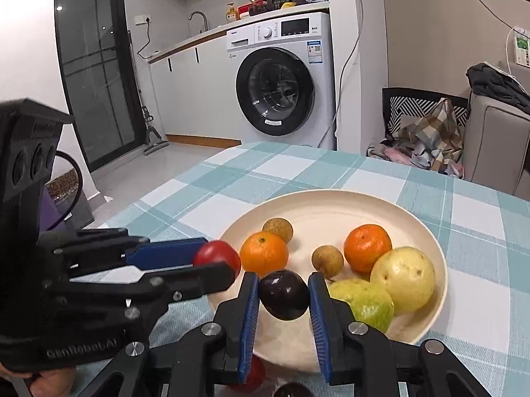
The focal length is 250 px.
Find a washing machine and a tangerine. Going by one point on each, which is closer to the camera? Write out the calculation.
Washing machine: at (281, 57), depth ≈ 101.2 cm
Tangerine: at (368, 242), depth ≈ 18.9 cm
Comparison: 18.9 < 101.2
Closer: tangerine
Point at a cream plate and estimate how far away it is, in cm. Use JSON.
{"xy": [322, 216], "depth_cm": 27.0}
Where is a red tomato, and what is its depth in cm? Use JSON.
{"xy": [214, 251], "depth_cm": 15.6}
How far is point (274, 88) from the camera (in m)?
1.327
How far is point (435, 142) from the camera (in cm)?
114.5
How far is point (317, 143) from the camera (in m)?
1.209
